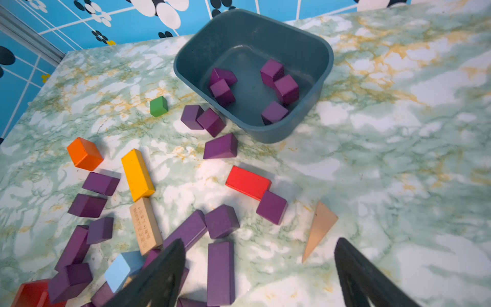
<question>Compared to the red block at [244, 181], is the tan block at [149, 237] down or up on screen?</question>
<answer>down</answer>
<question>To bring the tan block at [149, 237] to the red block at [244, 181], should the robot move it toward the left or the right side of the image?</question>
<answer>right</answer>
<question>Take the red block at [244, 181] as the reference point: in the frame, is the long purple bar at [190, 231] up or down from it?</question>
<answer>down</answer>
